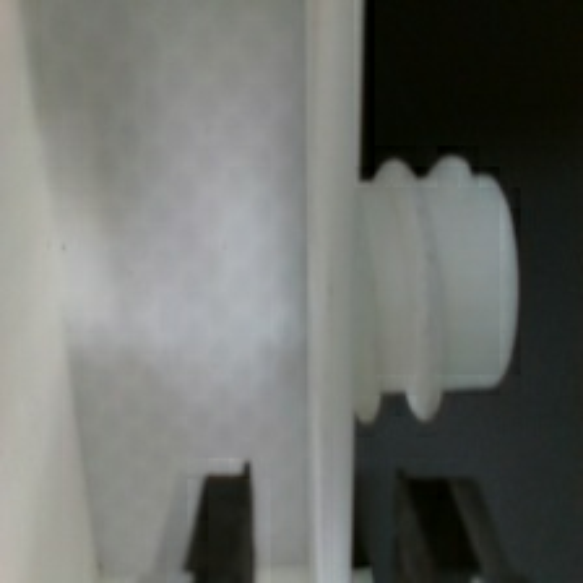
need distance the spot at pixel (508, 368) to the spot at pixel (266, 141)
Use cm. The direct distance between the spot at pixel (508, 368) and the spot at pixel (266, 141) works out to 7.1 cm.
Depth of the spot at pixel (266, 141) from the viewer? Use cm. The camera is separated from the spot at pixel (266, 141) by 9.3 cm.
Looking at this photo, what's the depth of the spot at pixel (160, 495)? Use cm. The depth of the spot at pixel (160, 495) is 11.1 cm.
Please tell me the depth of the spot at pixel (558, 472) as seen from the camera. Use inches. The distance from the camera to the spot at pixel (558, 472) is 4.6 in.
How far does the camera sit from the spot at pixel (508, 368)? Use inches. The spot at pixel (508, 368) appears at a camera distance of 4.3 in.
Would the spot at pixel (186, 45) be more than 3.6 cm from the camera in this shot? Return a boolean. True
